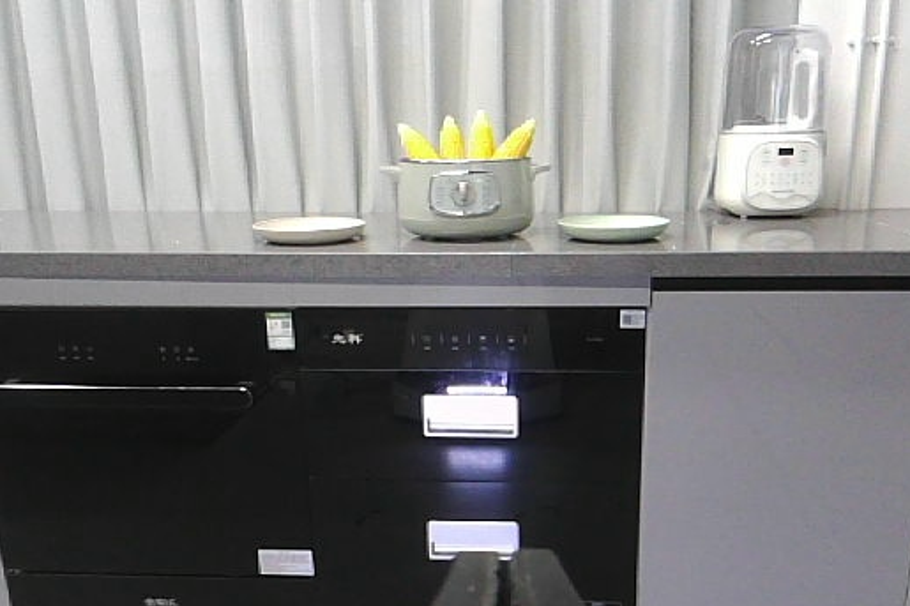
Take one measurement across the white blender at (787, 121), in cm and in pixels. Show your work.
Physical size ≈ 21.0 cm
Edge pixels: (725, 118), (822, 124)
Size in pixels = √((822 - 725)² + (124 - 118)²) = 97 px
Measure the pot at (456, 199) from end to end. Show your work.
Physical size ≈ 23.5 cm
Edge pixels: (398, 200), (533, 198)
Size in pixels = √((533 - 398)² + (200 - 198)²) = 135 px
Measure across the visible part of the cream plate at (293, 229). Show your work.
Physical size ≈ 18.4 cm
Edge pixels: (253, 229), (361, 229)
Size in pixels = 361 - 253 = 108 px
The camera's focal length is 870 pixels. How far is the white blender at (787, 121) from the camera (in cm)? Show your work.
Depth = focal length · physical size / size in pixels = 870 · 21.0 / 97 = 188.4 cm
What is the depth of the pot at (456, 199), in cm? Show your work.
Depth = focal length · physical size / size in pixels = 870 · 23.5 / 135 = 151.4 cm
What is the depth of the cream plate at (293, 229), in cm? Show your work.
Depth = focal length · physical size / size in pixels = 870 · 18.4 / 108 = 148.2 cm
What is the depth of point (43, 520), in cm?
160.2
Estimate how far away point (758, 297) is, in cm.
139.3
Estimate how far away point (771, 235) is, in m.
1.534
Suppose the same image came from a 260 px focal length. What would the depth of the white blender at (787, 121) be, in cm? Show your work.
Depth = focal length · physical size / size in pixels = 260 · 21.0 / 97 = 56.3 cm
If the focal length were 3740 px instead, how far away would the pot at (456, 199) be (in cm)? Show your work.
Depth = focal length · physical size / size in pixels = 3740 · 23.5 / 135 = 651.0 cm
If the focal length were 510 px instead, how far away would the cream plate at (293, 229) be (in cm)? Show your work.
Depth = focal length · physical size / size in pixels = 510 · 18.4 / 108 = 86.9 cm
